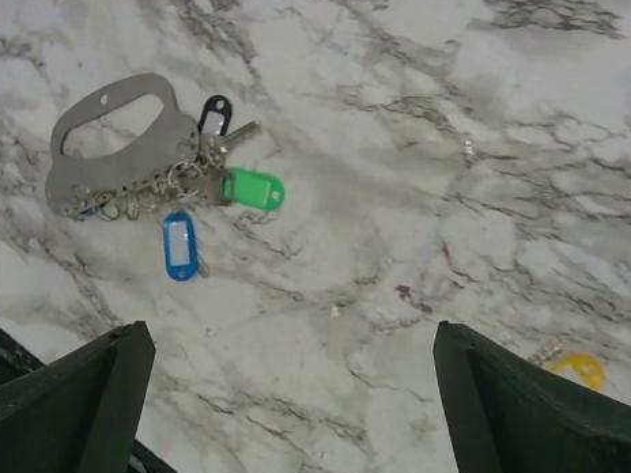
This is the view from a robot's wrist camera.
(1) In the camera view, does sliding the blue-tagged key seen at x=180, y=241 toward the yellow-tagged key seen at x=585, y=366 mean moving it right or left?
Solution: right
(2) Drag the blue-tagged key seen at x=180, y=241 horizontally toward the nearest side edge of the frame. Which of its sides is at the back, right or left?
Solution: right
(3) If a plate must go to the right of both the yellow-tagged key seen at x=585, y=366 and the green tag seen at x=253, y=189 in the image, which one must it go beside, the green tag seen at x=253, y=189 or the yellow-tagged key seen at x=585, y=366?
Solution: the yellow-tagged key
